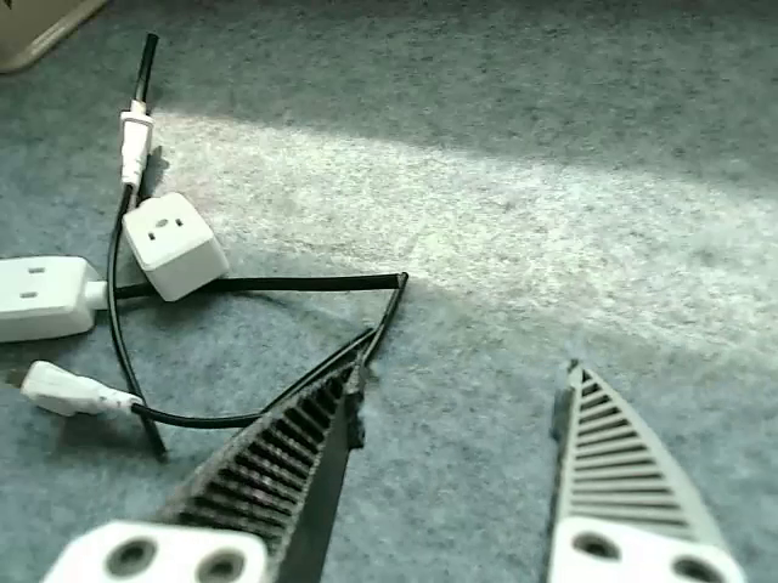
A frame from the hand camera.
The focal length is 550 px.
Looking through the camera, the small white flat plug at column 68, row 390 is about 19.0cm away.
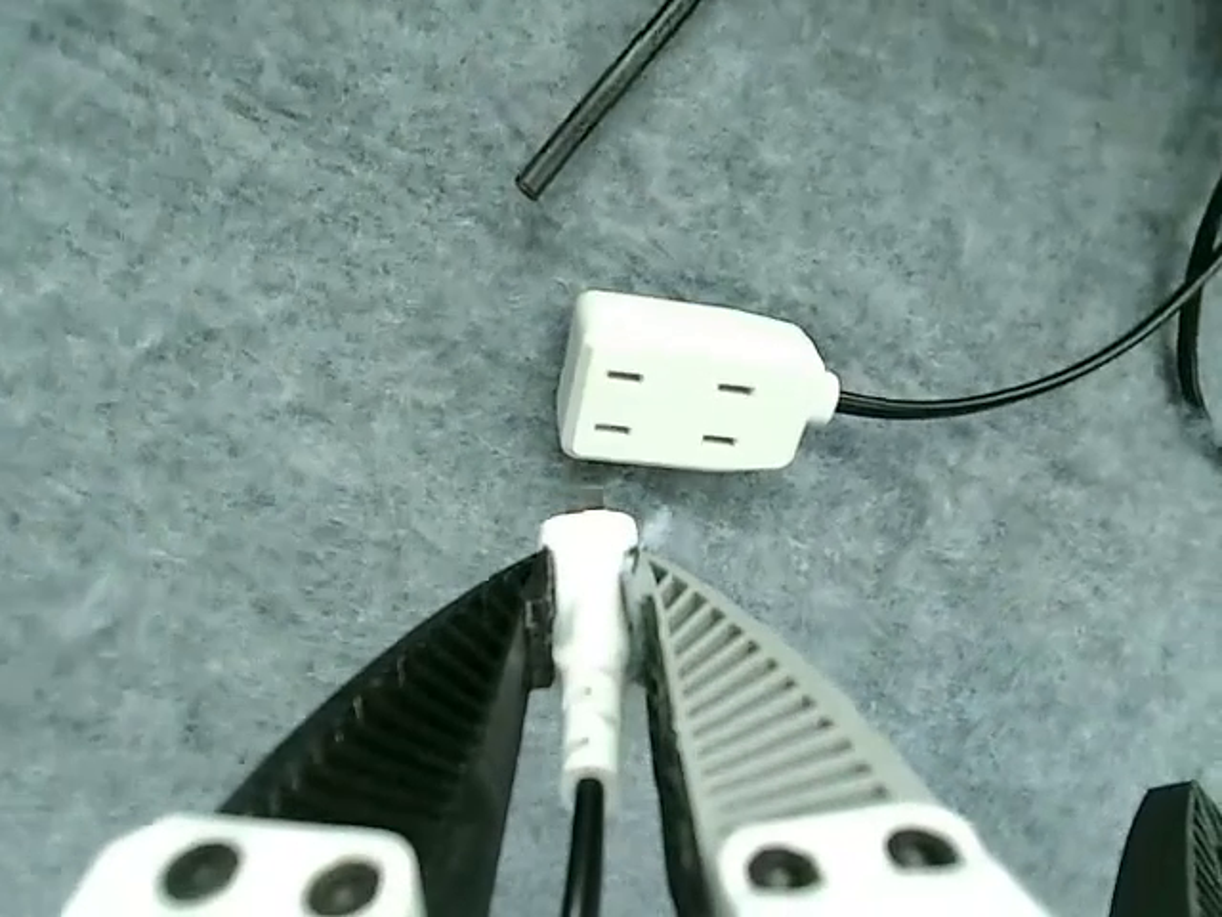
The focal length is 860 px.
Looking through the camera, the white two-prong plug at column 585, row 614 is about 12.9cm away.
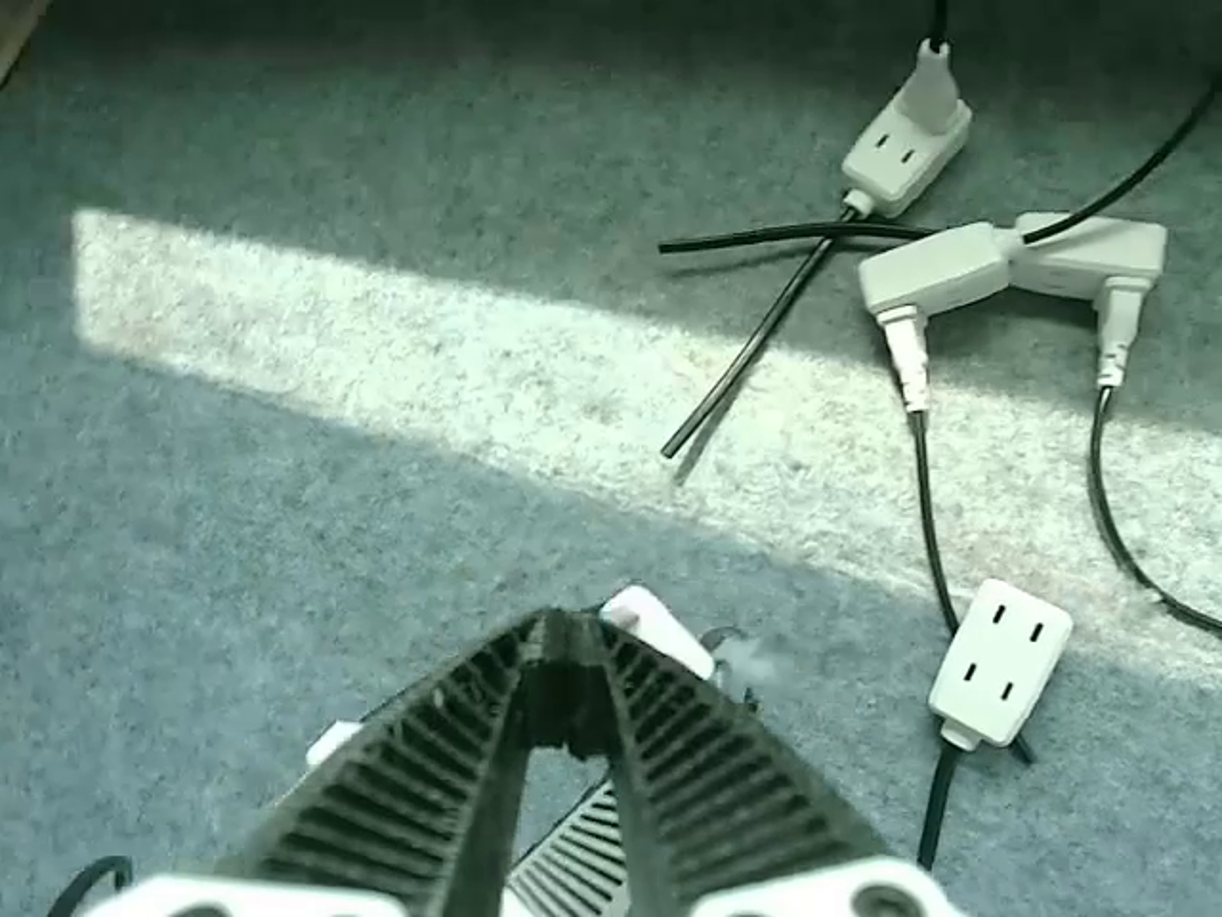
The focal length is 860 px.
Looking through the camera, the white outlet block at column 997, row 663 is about 28.4cm away.
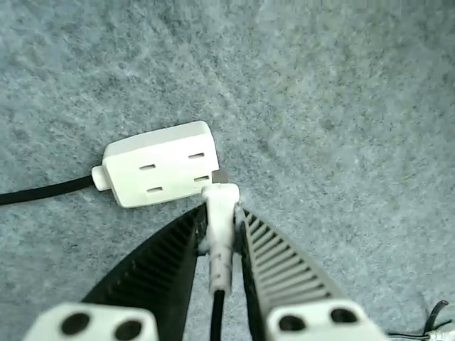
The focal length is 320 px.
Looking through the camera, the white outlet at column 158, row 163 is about 14.1cm away.
